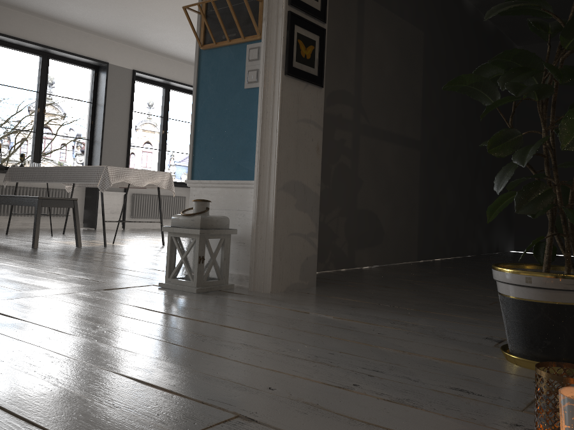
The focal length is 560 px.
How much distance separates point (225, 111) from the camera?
330 cm

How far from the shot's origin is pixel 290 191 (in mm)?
3118

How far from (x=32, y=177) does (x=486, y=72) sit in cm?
543

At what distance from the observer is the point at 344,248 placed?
442cm

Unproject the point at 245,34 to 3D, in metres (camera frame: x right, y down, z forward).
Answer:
(-0.24, -1.05, 3.21)

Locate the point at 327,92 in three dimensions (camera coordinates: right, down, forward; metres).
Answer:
(0.30, -0.92, 4.15)

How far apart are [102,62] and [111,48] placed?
0.33 meters

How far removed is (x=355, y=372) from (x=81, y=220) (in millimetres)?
8107

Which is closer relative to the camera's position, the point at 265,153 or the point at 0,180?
the point at 265,153

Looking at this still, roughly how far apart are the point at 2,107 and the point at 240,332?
41351mm

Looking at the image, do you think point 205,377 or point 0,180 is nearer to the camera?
point 205,377

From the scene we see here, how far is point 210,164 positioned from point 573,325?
2215 mm

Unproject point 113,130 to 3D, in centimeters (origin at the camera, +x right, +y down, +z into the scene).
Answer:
(-276, -134, 899)

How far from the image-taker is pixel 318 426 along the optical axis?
3.98 feet

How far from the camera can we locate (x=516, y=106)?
77.3 inches

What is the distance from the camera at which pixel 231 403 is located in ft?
4.33

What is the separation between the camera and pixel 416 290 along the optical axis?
11.2ft

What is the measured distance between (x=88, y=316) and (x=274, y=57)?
5.37 feet

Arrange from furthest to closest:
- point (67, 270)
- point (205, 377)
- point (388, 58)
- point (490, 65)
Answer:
point (388, 58), point (67, 270), point (490, 65), point (205, 377)

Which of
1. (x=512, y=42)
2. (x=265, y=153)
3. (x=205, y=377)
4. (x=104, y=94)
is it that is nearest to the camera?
(x=205, y=377)

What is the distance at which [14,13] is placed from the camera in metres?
7.63

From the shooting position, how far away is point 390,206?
5.00 metres

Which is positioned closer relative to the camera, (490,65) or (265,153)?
(490,65)
